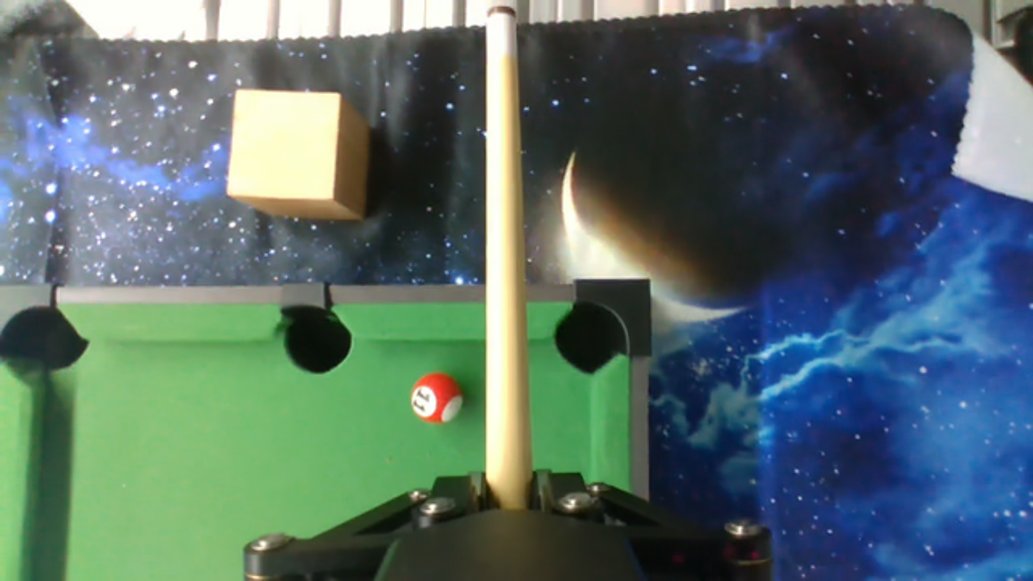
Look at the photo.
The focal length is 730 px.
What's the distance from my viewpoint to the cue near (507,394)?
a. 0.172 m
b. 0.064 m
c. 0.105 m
a. 0.172 m
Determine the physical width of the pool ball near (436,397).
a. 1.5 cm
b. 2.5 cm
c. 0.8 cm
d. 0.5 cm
b. 2.5 cm
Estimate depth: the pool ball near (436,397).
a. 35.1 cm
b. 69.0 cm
a. 35.1 cm
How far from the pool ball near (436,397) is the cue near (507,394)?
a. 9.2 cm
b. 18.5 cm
b. 18.5 cm
